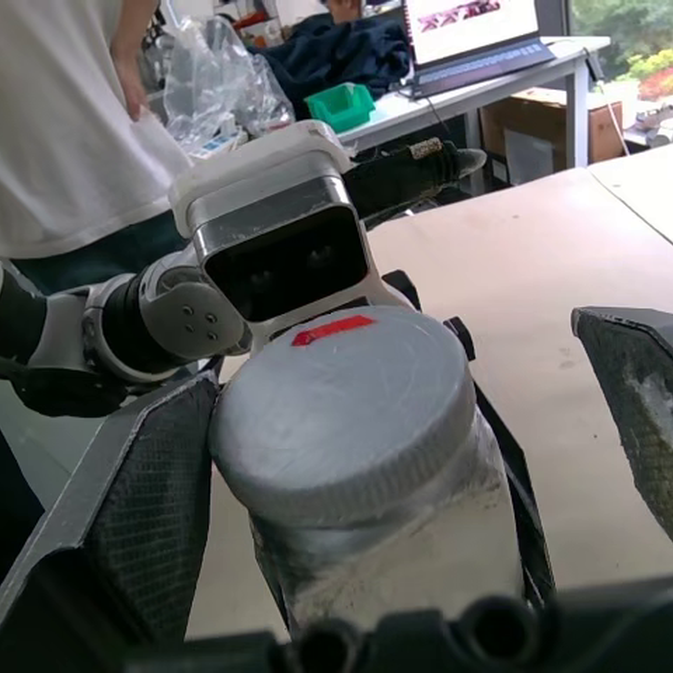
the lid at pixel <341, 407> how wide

Approximately 4.4 centimetres.

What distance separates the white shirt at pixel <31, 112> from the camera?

Approximately 94.8 centimetres.

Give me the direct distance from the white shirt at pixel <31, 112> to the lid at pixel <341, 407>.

Approximately 109.4 centimetres.

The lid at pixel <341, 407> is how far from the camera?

Approximately 9.0 centimetres.

